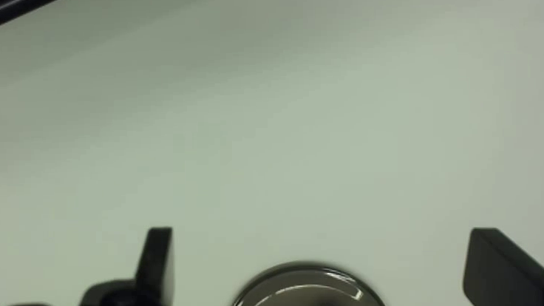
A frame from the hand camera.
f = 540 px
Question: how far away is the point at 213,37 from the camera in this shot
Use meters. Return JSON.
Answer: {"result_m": 0.319}

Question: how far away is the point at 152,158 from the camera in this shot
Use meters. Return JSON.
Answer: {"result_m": 0.337}

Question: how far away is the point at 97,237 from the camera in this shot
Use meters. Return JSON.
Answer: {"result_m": 0.350}

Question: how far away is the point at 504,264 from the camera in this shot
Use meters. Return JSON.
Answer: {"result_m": 0.143}

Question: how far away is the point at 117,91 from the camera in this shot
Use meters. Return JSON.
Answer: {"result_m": 0.326}

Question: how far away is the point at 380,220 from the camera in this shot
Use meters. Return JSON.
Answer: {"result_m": 0.348}

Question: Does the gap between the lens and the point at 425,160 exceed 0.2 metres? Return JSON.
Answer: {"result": true}

